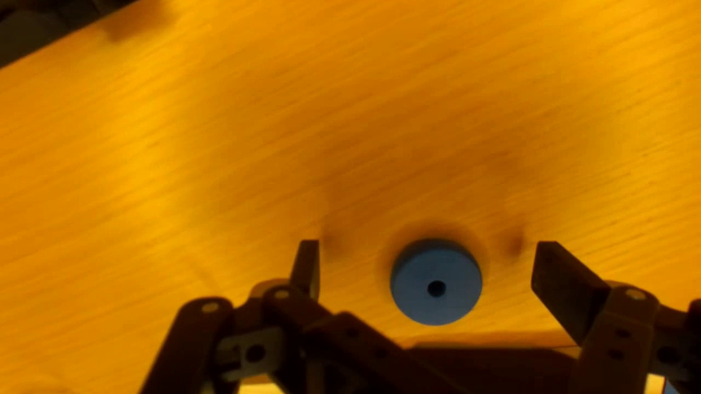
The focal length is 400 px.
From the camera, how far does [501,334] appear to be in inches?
7.43

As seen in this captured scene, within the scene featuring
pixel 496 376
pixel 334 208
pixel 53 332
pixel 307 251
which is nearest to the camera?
pixel 496 376

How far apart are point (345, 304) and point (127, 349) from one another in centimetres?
11.0

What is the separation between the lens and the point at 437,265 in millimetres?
168

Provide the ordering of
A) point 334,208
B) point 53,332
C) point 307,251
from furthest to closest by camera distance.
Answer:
point 53,332
point 334,208
point 307,251

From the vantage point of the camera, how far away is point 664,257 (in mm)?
174

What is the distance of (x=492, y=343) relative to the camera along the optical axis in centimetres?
19.1

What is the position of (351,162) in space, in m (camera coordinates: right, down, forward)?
(0.000, -0.015, 0.162)

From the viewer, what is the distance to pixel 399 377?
7.7 centimetres

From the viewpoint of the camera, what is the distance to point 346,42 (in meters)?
0.15

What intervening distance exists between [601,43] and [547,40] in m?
0.02

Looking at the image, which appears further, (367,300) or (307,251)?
(367,300)

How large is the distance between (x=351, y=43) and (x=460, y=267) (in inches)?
3.90

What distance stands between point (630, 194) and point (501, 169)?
54 mm

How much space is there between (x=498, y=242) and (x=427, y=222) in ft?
0.11

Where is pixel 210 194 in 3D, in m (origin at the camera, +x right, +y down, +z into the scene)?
(-0.059, -0.002, 0.168)

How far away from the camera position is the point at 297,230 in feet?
0.57

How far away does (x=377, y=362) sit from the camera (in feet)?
0.27

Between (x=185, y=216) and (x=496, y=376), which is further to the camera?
(x=185, y=216)

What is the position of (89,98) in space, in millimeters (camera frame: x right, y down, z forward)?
(-101, -39, 156)

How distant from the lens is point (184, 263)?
0.18 meters

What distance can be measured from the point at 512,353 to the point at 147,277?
0.16m

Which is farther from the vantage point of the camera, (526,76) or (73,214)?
(73,214)
